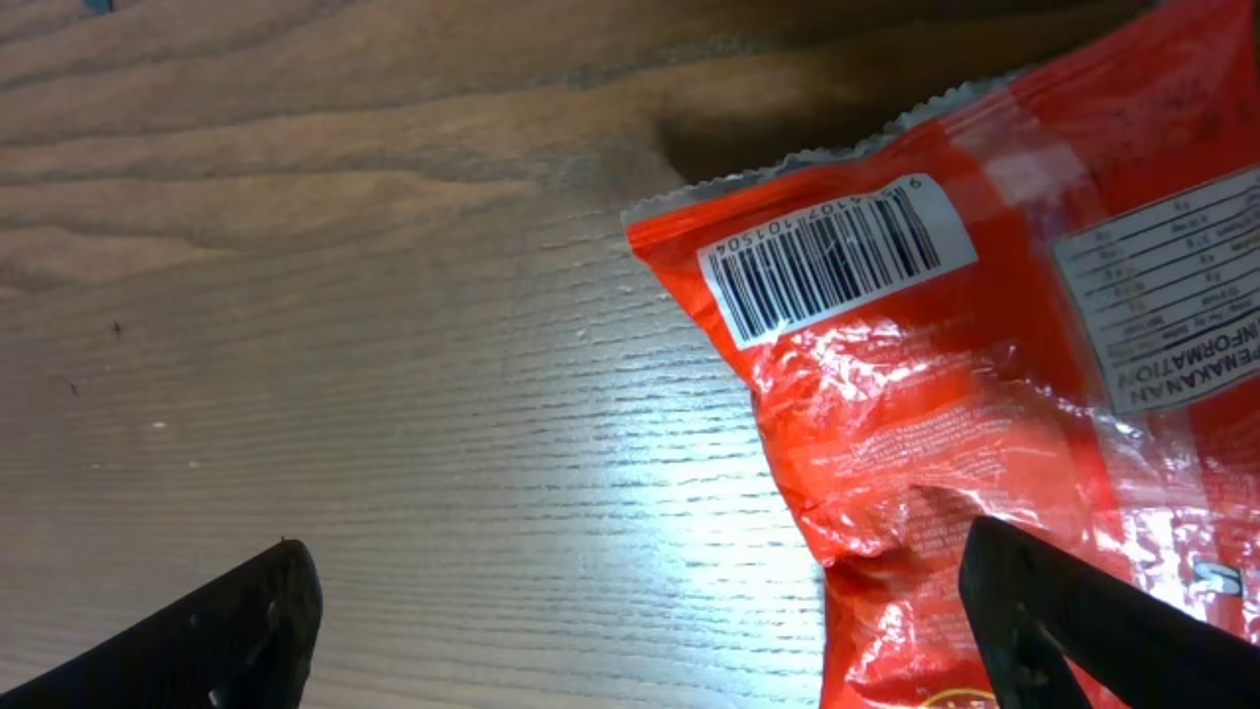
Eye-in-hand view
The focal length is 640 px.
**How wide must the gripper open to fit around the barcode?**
Close to 2 cm.

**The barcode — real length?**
Best guess, 4 cm.

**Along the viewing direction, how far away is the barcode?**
Roughly 11 cm.

